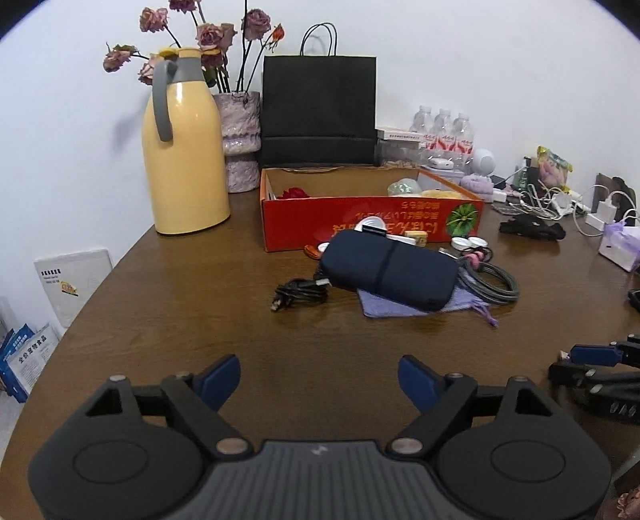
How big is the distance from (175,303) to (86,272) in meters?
0.837

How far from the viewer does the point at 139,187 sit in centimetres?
69.0

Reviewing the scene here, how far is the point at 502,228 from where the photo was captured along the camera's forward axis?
0.466 meters

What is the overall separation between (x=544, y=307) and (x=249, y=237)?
1.333 feet

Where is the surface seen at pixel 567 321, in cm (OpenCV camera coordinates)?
(28.7, 3.8, 25.7)

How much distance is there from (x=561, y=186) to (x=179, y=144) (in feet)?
3.705

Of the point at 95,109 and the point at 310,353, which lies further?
the point at 95,109

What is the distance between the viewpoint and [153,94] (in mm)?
286

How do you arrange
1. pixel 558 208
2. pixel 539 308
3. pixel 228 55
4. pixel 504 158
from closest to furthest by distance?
pixel 539 308
pixel 228 55
pixel 558 208
pixel 504 158

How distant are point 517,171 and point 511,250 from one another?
57.3 centimetres

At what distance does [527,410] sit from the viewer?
0.075m

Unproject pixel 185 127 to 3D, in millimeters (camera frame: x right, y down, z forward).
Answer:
(-198, -234, 354)

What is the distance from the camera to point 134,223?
0.745 m

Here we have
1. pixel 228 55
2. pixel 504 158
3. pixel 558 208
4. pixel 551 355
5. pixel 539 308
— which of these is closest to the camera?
pixel 551 355

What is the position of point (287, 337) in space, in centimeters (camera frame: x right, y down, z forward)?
(-2.8, 4.1, 24.7)

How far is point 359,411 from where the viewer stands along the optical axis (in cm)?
18.7

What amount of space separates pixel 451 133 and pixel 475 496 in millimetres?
861

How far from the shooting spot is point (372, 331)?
0.254 meters

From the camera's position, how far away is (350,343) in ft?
0.792

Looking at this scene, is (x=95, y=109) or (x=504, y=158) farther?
(x=504, y=158)

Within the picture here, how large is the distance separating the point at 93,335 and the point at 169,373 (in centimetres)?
11.9

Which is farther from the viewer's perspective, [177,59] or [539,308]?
[177,59]

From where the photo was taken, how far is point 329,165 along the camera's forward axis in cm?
63.2
